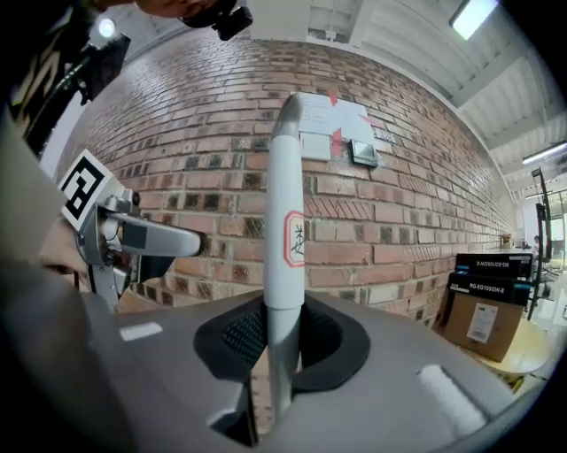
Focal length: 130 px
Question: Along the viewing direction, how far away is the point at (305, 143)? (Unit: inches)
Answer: About 13.6 inches.

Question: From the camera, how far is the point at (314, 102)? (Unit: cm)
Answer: About 36.9 centimetres.

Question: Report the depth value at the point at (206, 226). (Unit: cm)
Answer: About 31.8 centimetres.

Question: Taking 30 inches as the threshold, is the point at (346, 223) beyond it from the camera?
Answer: Nope.

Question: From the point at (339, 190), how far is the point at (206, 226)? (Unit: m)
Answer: About 0.361 metres.

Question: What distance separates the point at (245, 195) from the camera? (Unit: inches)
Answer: About 13.0 inches.

